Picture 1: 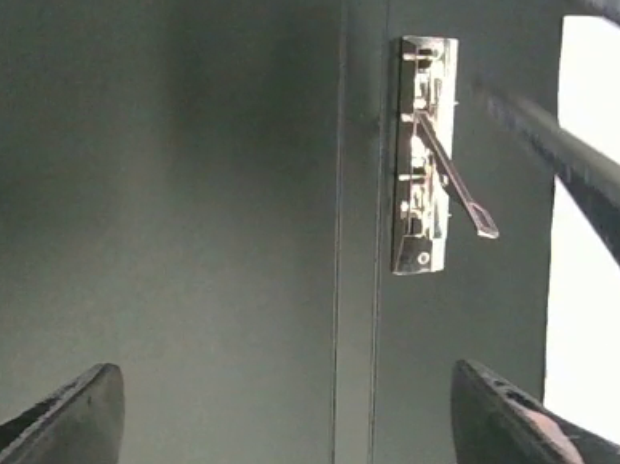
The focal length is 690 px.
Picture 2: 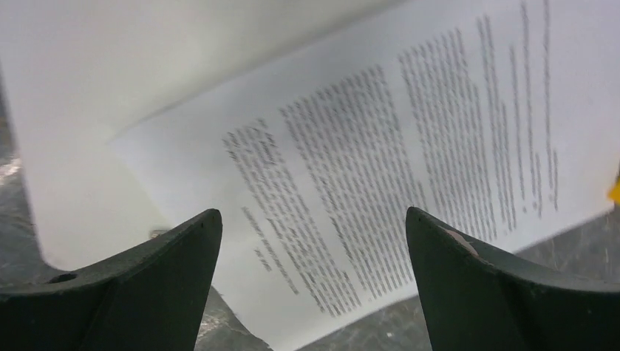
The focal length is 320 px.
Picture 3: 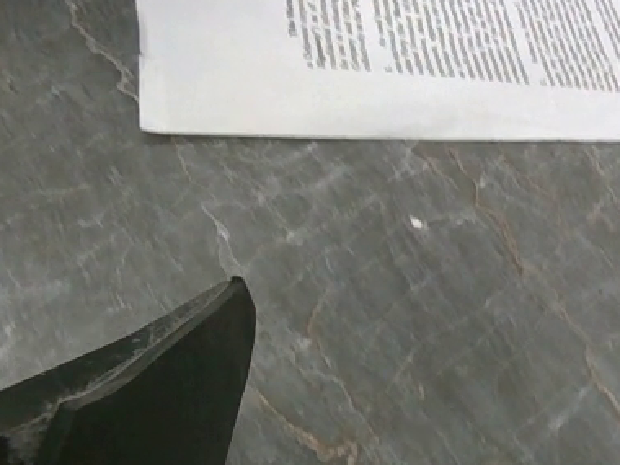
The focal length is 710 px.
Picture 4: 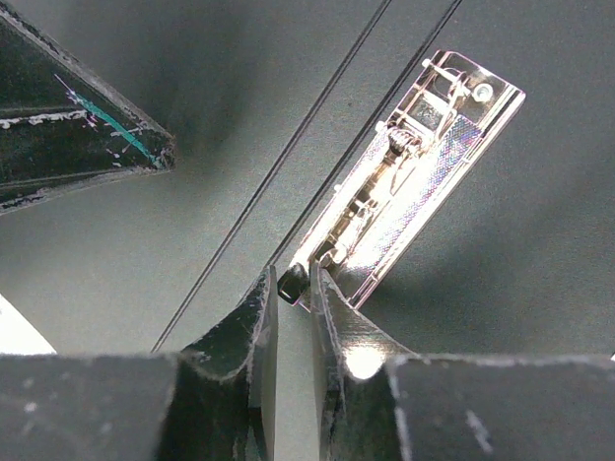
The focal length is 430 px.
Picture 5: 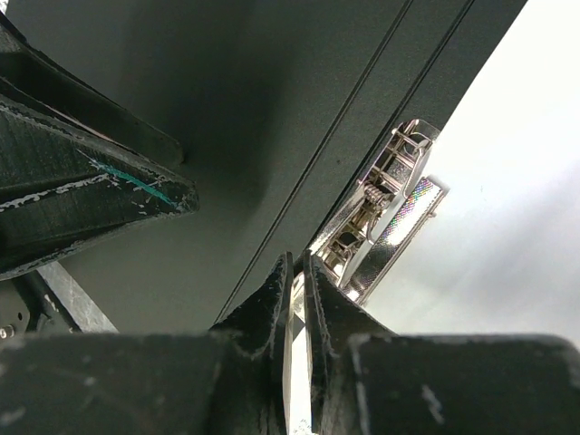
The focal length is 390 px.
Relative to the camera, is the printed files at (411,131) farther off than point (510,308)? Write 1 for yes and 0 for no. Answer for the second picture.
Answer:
1
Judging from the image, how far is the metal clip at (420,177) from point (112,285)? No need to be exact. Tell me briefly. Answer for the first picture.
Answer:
Approximately 0.14 metres.
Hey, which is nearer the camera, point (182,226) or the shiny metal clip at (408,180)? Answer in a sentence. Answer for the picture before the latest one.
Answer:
The shiny metal clip at (408,180) is closest.
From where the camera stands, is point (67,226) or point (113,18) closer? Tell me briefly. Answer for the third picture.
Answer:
Closer: point (67,226)
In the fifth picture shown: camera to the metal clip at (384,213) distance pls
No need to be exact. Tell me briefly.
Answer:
Somewhere near 0.15 metres.
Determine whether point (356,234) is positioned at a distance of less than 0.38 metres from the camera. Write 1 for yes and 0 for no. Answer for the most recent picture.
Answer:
1
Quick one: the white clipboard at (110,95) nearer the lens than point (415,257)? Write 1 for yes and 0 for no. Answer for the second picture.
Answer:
0
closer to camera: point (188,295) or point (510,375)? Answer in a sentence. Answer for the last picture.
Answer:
Point (510,375) is nearer the lens.
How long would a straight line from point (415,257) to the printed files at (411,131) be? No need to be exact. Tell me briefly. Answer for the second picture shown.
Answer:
Best guess: 0.09 metres.
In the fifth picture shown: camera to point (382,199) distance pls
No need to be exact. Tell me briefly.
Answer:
Estimated at 0.15 metres.
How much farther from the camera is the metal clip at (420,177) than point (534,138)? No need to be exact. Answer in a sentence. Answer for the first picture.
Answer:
The metal clip at (420,177) sits 0.10 metres further back.
